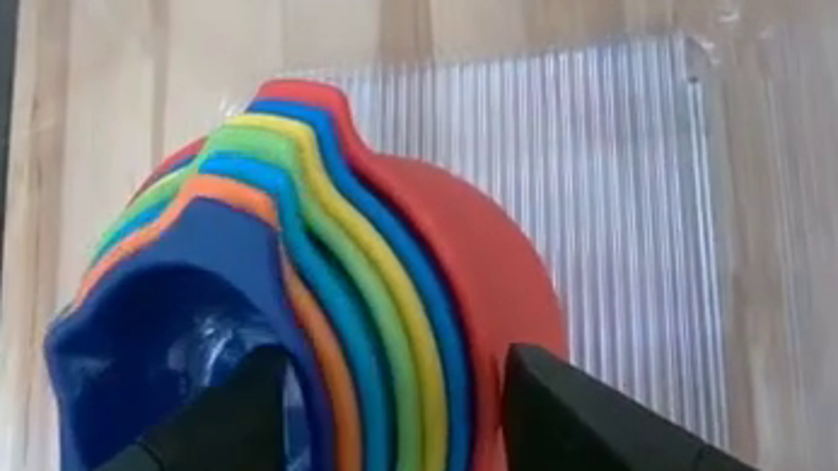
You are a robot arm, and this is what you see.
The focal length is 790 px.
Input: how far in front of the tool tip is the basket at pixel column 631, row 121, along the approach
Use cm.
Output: Roughly 8.4cm ahead of the tips.
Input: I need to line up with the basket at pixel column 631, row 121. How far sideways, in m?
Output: Maybe 0.060m to the right.
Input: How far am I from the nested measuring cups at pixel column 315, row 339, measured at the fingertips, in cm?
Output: About 1.6cm straight-line.
